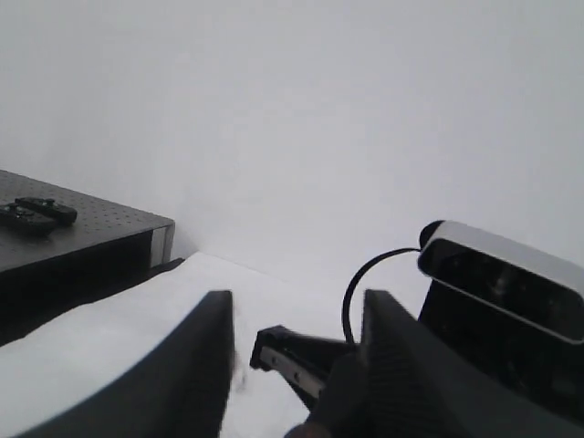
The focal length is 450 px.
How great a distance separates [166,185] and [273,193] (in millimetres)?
214

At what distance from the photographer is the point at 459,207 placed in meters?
0.696

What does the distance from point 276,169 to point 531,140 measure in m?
0.393

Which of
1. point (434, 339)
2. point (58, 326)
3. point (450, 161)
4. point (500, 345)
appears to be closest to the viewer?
point (434, 339)

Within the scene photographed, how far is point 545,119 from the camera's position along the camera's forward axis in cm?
64.7

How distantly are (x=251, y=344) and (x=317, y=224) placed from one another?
0.260m

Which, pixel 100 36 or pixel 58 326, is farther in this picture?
pixel 100 36

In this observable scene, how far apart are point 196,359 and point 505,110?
68.3cm

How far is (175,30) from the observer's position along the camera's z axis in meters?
0.800

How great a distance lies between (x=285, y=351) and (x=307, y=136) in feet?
1.860

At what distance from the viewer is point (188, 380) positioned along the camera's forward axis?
0.250ft

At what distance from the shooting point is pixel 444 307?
215 millimetres

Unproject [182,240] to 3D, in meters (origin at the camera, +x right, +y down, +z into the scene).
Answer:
(-0.208, 0.078, 0.855)

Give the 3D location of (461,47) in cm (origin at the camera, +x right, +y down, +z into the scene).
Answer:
(24.8, -22.3, 66.9)

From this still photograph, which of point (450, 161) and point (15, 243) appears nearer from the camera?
point (15, 243)

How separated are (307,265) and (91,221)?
36.9 cm

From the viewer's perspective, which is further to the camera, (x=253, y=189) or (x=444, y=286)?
(x=253, y=189)

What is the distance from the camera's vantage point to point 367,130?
72.4 centimetres

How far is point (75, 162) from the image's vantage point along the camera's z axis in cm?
90.7

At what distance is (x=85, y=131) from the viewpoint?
2.914 ft

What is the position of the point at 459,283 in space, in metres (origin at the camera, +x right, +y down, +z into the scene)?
(0.075, 0.037, 0.203)

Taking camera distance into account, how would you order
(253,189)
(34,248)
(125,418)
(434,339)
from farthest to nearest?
(253,189) → (34,248) → (434,339) → (125,418)

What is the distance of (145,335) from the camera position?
0.545m
